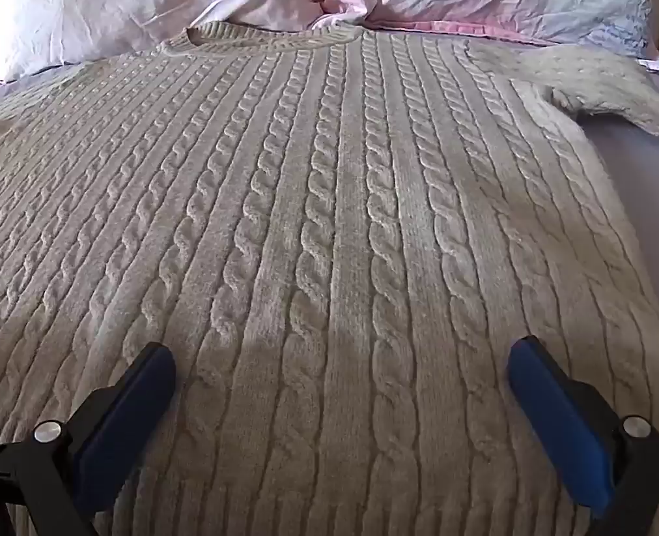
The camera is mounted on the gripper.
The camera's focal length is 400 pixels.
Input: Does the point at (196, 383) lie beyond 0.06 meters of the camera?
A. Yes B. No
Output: A
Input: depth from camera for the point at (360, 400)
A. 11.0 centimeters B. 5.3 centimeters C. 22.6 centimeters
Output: A
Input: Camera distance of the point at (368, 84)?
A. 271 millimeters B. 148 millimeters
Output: A
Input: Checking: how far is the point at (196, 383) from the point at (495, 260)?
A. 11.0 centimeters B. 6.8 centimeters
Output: A
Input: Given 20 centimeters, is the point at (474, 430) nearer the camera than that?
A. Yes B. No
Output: A
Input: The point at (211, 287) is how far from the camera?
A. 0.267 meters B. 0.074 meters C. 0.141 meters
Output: C
